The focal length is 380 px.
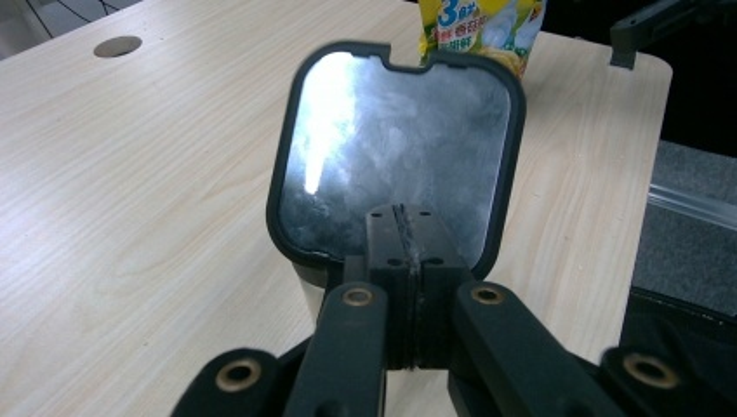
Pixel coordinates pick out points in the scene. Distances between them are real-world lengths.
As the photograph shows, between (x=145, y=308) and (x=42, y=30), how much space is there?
1.541 meters

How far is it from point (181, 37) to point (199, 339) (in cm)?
36.0

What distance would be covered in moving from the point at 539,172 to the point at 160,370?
10.45 inches

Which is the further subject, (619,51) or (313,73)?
(619,51)

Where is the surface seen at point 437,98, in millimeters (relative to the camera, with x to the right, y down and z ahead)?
(24, -40, 135)

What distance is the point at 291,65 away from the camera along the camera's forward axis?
0.373m

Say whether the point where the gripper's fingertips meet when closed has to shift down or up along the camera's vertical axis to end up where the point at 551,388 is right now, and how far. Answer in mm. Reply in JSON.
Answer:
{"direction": "down", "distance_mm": 17}

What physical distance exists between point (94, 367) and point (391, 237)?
0.616ft

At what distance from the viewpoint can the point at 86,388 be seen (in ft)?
0.598

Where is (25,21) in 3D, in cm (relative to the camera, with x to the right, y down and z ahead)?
(-108.9, -59.3, 119.2)

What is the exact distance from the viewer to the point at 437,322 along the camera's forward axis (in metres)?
0.081

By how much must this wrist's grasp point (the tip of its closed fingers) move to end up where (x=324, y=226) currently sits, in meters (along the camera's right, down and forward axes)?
(-0.025, -0.001, 0.017)

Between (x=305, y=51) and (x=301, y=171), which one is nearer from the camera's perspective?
(x=301, y=171)

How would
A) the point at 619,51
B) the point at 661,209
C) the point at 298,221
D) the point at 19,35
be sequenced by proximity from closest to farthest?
1. the point at 298,221
2. the point at 619,51
3. the point at 661,209
4. the point at 19,35

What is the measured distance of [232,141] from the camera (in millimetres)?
299

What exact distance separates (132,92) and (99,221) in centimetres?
15.7

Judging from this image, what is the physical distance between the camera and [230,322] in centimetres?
20.3

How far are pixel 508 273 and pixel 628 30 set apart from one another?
168mm

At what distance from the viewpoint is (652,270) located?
3.144ft

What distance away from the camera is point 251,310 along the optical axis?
208 mm

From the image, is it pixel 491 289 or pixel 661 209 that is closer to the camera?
pixel 491 289

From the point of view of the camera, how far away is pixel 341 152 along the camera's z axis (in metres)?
0.136

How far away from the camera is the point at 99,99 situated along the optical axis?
1.121ft

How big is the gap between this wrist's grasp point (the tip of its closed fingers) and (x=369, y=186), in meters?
0.025

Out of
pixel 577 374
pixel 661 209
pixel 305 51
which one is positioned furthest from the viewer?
pixel 661 209

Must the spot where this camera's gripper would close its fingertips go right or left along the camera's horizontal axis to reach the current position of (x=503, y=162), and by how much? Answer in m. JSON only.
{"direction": "right", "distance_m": 0.038}

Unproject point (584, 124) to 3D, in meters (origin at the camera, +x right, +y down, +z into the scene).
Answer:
(0.177, -0.069, 0.307)
